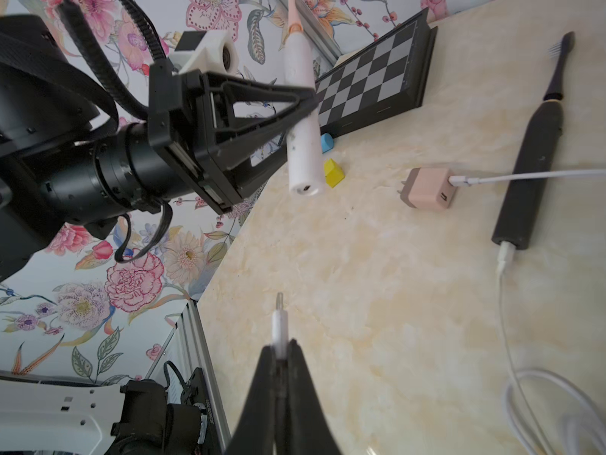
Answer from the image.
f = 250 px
nearer the camera, the point at <130, 54> or the plug near <278, 322> - The plug near <278, 322>.
spatial distance the point at <35, 236> to the plug near <278, 322> - 17.2 cm.
d_depth(the point at <372, 301>, the point at <35, 236>) - 17.0 cm.
sensor-to-point at <279, 394> distance - 7.3 cm.
lens-to-point at <372, 27> distance - 55.2 cm.
distant one of the point at <514, 360>, the point at <85, 322> - The point at <85, 322>.
Euclidean distance the point at <514, 360> to the point at <130, 54> - 72.0 cm.
